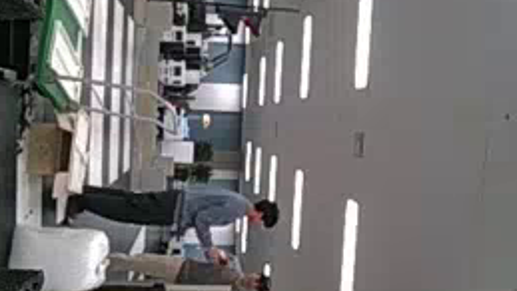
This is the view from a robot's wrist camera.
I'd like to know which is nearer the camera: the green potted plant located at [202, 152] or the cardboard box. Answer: the cardboard box
